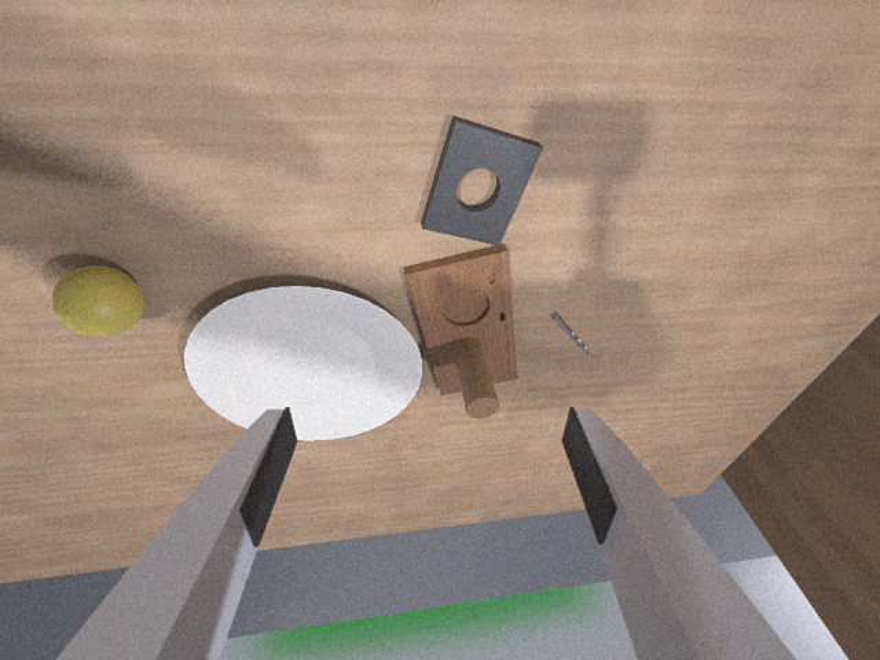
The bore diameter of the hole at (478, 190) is 29 millimeters.
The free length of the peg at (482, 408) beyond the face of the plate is 65 millimeters.
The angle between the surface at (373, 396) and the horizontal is 21 degrees.
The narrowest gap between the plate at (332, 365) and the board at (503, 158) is 68 millimeters.
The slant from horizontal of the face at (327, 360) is 0 degrees.
